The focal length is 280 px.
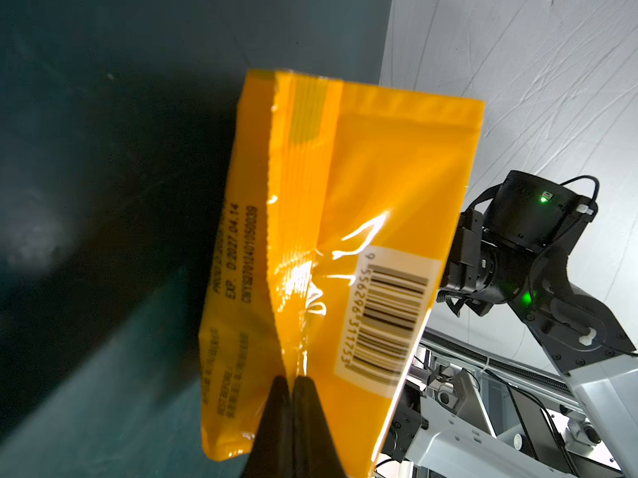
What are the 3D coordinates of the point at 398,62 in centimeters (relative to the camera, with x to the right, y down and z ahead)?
(10.3, -21.9, 38.0)

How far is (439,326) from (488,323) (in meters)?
0.105

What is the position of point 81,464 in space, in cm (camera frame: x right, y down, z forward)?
(-6.9, 6.1, 7.6)

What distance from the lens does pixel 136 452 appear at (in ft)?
0.321

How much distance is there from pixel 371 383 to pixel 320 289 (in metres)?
0.034

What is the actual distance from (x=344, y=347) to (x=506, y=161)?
1.438 ft

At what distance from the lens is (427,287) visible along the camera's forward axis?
0.086 meters

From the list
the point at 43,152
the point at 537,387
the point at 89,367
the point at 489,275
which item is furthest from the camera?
the point at 537,387

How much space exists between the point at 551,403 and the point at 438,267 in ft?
2.803

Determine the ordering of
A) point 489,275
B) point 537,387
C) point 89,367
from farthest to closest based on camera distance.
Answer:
point 537,387 > point 489,275 > point 89,367

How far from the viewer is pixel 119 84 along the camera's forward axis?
0.192 feet

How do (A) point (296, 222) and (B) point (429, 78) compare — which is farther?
(B) point (429, 78)

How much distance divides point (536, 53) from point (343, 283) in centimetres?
40.4

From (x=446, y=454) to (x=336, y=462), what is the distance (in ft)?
1.247

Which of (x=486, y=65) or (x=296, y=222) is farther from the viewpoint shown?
(x=486, y=65)

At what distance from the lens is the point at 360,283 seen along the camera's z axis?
87mm

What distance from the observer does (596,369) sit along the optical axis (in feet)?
0.945

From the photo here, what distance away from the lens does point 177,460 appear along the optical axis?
128 mm

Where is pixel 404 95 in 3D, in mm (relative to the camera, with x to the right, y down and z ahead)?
(22, -35, 76)

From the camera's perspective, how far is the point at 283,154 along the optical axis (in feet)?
0.221

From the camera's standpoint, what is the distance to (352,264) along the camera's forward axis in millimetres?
86

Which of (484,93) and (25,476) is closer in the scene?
(25,476)

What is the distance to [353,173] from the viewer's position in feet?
0.261
